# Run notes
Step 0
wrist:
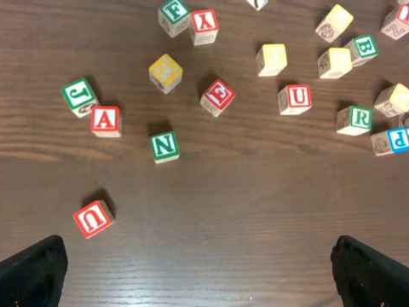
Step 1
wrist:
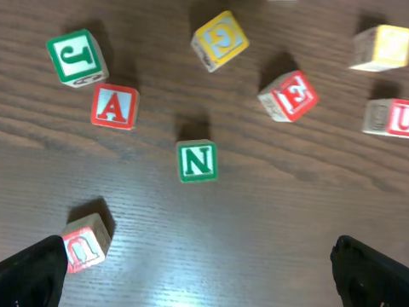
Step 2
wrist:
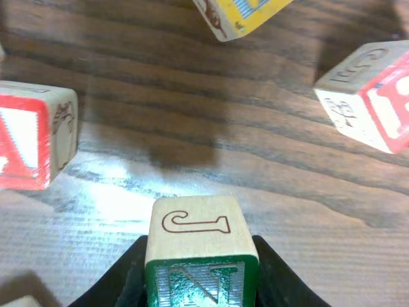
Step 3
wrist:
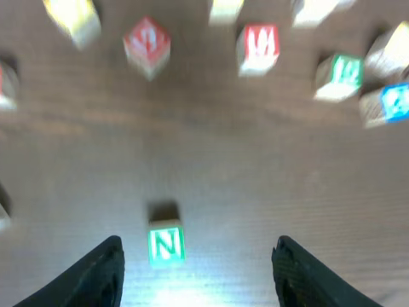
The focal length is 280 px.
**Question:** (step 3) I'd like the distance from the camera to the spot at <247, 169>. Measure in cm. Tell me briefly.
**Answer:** 27.1 centimetres or so.

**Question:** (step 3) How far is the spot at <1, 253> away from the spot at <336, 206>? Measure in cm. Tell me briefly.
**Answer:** approx 31.6 centimetres

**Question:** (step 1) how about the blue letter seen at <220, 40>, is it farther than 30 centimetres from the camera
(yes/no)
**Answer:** No

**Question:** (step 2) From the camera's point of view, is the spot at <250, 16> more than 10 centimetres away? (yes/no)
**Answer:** No

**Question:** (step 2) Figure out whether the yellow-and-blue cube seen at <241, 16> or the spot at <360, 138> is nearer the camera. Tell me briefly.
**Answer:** The yellow-and-blue cube seen at <241, 16> is closer to the camera.

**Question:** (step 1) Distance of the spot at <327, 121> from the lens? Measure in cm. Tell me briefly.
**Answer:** It's about 25.7 centimetres away.

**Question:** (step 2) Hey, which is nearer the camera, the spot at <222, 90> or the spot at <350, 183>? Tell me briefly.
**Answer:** The closer one is the spot at <222, 90>.

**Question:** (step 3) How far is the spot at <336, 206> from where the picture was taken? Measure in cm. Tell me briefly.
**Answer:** About 28.3 centimetres from the camera.

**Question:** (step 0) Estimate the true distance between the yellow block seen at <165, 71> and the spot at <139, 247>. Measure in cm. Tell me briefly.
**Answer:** I get 21.2 centimetres.

